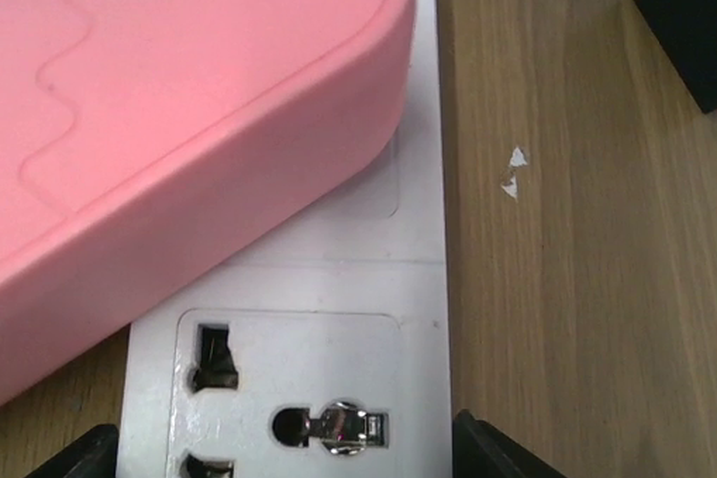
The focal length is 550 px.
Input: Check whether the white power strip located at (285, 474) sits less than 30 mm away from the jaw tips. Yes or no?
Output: yes
